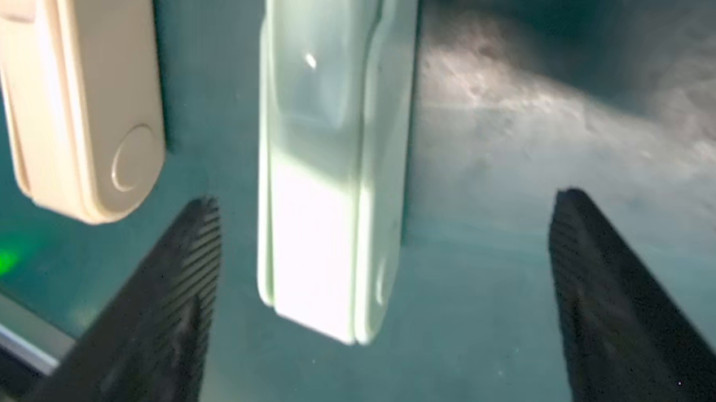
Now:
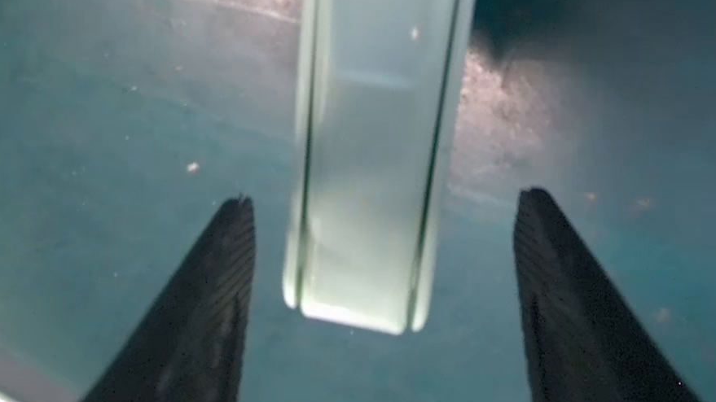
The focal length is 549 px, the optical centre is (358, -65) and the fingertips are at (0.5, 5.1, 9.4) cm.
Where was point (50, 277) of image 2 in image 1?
[266, 368]
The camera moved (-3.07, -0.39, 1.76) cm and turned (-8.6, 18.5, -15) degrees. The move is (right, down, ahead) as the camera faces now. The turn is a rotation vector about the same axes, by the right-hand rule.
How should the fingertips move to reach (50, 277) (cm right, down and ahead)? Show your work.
Match in image 1: (266, 368)
Lens distortion: small
Corrected for the turn = (266, 368) rotated by (8.6, -18.5, 15) degrees = (-21, 236)
Disparity in x = -21 − 50 = -71 px
Pixels from centre = -21 − 358 = -379 px
Depth = (focal length × move right − pixels from centre × move ahead) / disparity = (549 × (-3.07) − (-379) × 1.76) / (-71) = (-1685.43 − (-667.04)) / (-71) = -1018.39 / (-71) = 14.3 cm
Right of the camera ≈ -8.0 cm
Down from the camera ≈ 8.3 cm
Offset = (right, down, depth) − fingertips = (-8.0, 8.3, 14.3) − (0.5, 5.1, 9.4) = (-8.5, 3.2, 4.9) cm
Between the fingers? no
